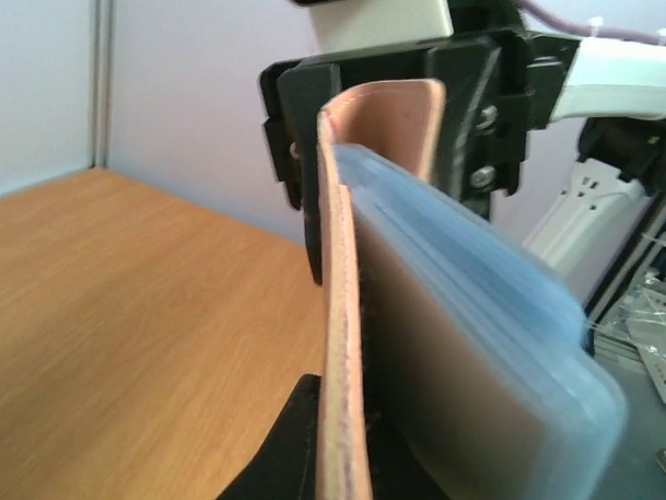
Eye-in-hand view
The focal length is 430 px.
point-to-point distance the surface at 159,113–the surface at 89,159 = 19.5 cm.
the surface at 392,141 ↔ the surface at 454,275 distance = 5.8 cm.
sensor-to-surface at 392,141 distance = 12.9 cm.
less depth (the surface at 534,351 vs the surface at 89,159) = The surface at 534,351.
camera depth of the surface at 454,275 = 8.5 cm.
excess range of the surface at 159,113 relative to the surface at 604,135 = 39.0 cm.
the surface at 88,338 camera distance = 48.4 cm.
